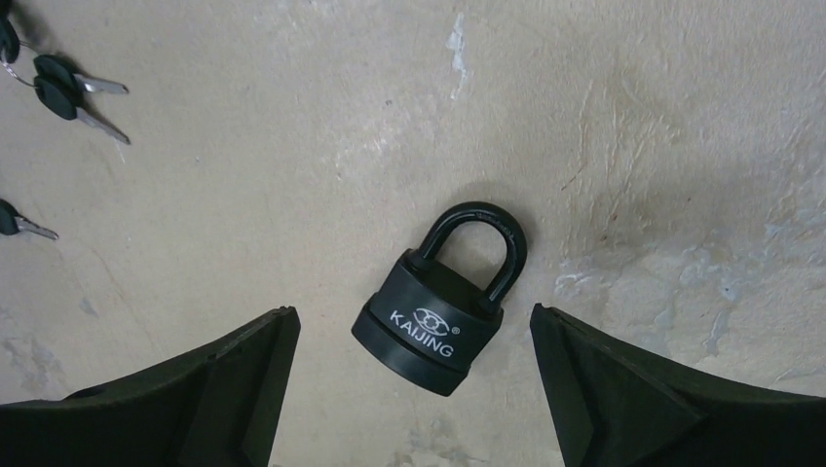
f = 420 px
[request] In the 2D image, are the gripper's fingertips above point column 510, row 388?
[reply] Yes.
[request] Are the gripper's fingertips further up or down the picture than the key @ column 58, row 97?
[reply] In the picture, the gripper's fingertips appear further down.
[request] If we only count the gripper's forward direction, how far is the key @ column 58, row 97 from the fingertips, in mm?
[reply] Around 129 mm forward.
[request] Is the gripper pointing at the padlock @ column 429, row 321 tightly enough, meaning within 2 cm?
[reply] no
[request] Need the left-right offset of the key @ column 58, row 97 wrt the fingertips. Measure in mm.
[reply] About 193 mm left, I think.
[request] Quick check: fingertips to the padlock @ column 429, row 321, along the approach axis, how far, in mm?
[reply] 16 mm forward.
